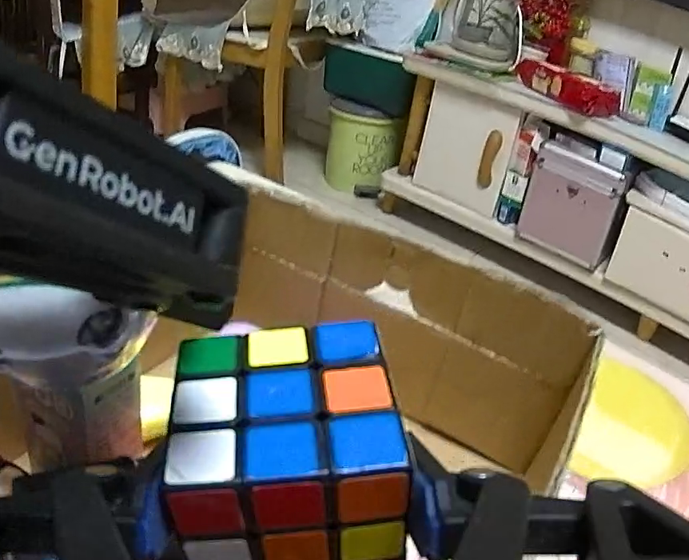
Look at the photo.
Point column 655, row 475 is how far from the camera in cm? 28.8
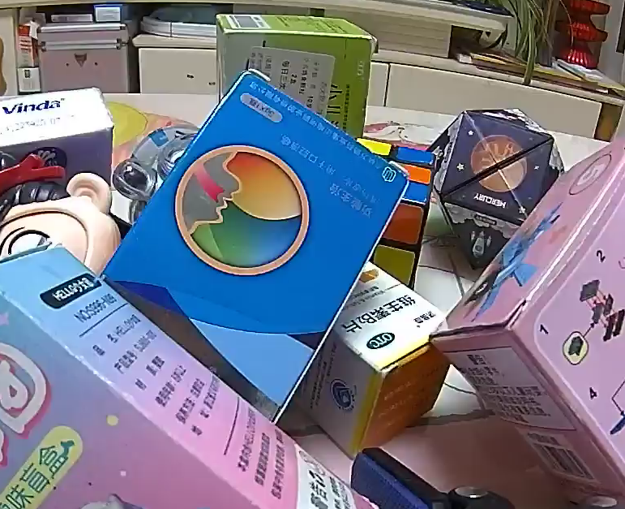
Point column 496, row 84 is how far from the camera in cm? 116.8
